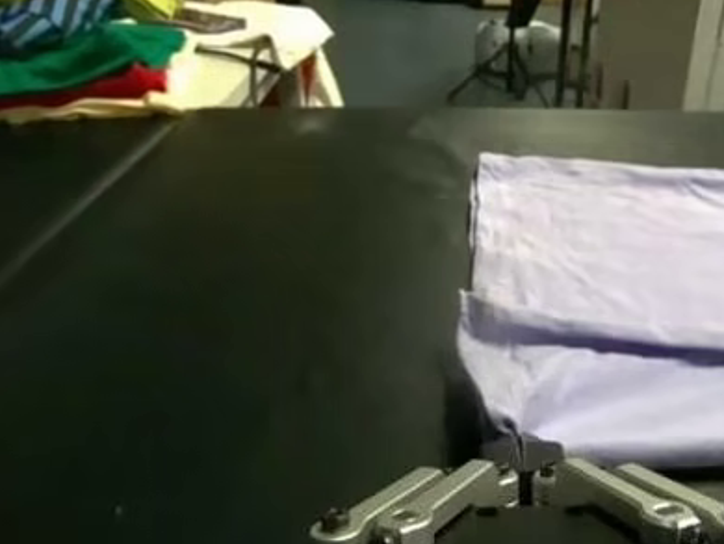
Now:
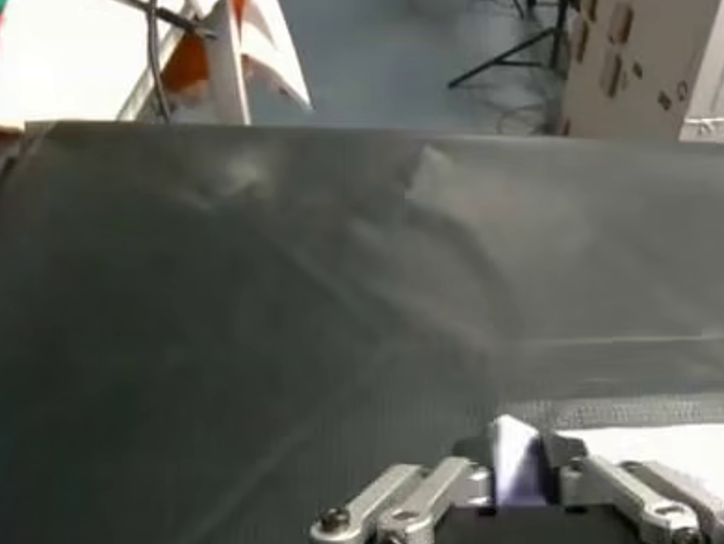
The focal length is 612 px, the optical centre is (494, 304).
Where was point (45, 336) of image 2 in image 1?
[206, 181]
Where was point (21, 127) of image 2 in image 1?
[182, 111]
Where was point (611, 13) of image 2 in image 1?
[613, 90]
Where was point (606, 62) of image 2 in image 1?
hidden
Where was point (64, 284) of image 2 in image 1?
[213, 165]
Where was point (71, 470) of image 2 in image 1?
[223, 219]
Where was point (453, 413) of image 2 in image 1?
[422, 206]
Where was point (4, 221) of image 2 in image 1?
[179, 144]
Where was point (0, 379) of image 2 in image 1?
[186, 193]
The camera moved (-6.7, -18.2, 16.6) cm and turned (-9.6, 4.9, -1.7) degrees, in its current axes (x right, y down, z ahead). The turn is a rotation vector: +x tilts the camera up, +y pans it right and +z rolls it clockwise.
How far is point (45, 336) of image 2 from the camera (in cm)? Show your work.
In image 1: (206, 181)
Lens distortion: small
With the camera's turn undone = (206, 181) rotated by (9.6, -4.9, 1.7) degrees = (127, 50)
Parallax in y = 50 - 336 = -286 px
Pixels from centre = 50 - 304 = -254 px
Depth = (focal length * move down - pixels from centre * move ahead) / parallax = (612 * (-18.2) - (-254) * 16.6) / (-286) = (-11138.4 - (-4216.4)) / (-286) = -6922 / (-286) = 24.2 cm
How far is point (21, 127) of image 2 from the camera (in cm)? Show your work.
In image 1: (182, 111)
Lens distortion: small
With the camera's turn undone = (182, 111) rotated by (9.6, -4.9, 1.7) degrees = (94, -35)
Parallax in y = -35 - 127 = -162 px
Pixels from centre = -35 - 304 = -339 px
Depth = (focal length * move down - pixels from centre * move ahead) / parallax = (612 * (-18.2) - (-339) * 16.6) / (-162) = (-11138.4 - (-5627.4)) / (-162) = -5511 / (-162) = 34.0 cm
